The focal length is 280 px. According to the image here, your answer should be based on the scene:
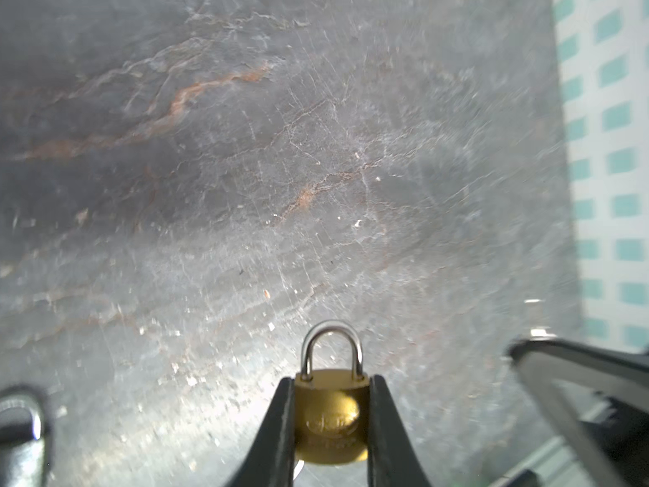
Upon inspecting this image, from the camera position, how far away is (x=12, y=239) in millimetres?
167

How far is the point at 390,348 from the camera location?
275 mm

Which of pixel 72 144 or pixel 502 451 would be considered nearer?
pixel 72 144

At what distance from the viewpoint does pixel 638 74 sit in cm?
36.7

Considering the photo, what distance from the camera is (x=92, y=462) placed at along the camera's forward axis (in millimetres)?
182

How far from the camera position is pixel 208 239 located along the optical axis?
0.687 feet

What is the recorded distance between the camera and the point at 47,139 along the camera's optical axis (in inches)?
6.80

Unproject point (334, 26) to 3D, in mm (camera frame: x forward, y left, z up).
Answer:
(253, -9, 187)

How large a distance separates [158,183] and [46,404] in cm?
14.1

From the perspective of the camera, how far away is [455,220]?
0.313 meters

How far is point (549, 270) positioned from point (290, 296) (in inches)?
14.68

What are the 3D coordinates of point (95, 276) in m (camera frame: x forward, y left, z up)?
(0.182, 0.147, -0.019)

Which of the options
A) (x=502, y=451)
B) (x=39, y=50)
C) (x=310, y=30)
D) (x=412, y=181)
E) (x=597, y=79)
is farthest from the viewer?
(x=597, y=79)

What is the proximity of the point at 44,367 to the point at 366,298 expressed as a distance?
22.9 cm

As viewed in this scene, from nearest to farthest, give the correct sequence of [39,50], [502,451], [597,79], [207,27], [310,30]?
[39,50] → [207,27] → [310,30] → [502,451] → [597,79]

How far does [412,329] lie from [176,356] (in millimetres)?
212

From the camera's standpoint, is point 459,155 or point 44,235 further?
point 459,155

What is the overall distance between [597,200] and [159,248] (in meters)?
0.589

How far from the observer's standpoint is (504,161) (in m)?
0.349

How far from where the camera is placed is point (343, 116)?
0.841ft

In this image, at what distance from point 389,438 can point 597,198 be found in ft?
1.816

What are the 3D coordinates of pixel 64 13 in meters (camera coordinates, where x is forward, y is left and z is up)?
(0.175, 0.165, 0.137)

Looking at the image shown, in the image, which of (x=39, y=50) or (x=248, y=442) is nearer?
(x=39, y=50)
